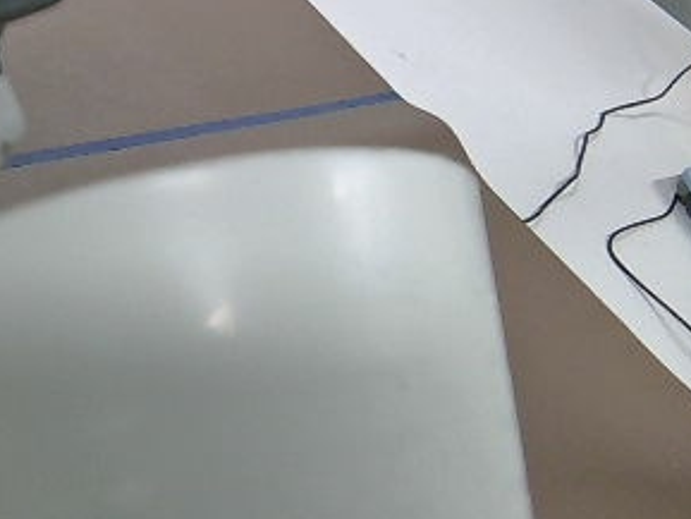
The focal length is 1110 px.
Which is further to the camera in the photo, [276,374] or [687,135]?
[687,135]

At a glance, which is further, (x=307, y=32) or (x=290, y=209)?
(x=307, y=32)

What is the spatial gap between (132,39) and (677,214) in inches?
22.71

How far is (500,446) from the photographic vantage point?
0.449 ft

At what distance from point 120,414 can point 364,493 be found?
0.027 metres

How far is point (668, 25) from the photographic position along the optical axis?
1.417 m

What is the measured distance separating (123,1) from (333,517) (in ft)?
2.409

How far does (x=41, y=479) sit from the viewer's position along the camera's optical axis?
116mm

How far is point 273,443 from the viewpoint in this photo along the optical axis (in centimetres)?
11.6

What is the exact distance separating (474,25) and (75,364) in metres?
1.154

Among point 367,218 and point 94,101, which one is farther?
point 94,101

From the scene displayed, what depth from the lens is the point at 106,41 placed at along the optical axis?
2.478 feet

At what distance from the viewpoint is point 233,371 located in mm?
114

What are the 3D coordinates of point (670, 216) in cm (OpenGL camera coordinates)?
(30.1, 4.3, -109.0)

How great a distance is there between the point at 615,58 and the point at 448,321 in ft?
4.009

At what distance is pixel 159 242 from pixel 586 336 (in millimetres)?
646

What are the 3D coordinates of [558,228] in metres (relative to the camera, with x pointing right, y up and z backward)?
(0.184, 0.029, -1.007)

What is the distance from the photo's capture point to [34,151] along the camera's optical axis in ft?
2.130

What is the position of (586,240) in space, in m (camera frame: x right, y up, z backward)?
(0.209, 0.019, -1.012)

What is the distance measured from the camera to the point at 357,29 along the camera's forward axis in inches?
44.05

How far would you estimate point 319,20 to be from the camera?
2.920 ft

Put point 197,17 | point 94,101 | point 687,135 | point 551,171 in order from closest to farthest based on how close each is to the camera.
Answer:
point 94,101 → point 197,17 → point 551,171 → point 687,135

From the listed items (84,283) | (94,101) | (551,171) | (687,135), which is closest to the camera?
(84,283)
